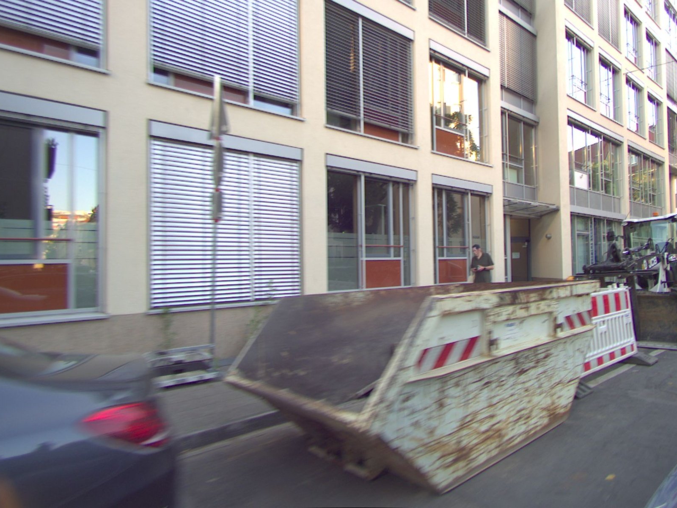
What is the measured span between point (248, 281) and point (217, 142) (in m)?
2.36

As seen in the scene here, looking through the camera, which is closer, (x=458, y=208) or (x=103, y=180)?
(x=103, y=180)

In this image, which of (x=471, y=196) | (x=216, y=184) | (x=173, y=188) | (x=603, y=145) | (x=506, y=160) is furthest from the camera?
(x=603, y=145)

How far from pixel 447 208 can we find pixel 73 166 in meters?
10.0

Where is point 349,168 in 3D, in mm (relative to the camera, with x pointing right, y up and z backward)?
(230, 1656, -8399)

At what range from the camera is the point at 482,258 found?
9769mm

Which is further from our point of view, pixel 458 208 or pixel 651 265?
pixel 458 208

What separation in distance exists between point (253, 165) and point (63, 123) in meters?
2.66

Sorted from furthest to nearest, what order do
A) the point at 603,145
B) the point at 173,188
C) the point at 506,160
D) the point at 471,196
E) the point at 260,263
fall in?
the point at 603,145 → the point at 506,160 → the point at 471,196 → the point at 260,263 → the point at 173,188

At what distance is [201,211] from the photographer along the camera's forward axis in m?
6.66

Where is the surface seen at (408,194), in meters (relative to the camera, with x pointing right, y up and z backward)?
(1.65, 1.34, -9.79)

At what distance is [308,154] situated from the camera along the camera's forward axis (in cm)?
779

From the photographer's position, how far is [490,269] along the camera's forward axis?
9.69 meters

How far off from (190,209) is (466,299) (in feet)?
14.1

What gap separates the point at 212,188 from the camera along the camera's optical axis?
6.75 m

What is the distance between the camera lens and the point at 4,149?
7.32 meters

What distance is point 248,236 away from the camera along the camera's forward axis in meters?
7.09

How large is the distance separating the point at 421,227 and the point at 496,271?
328 cm

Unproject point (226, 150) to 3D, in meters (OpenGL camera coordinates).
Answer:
(-1.81, 1.62, -6.87)

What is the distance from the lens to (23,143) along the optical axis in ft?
25.3

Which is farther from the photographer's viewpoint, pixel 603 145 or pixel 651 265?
pixel 603 145

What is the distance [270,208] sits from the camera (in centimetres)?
736

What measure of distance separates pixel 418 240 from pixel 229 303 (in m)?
4.72
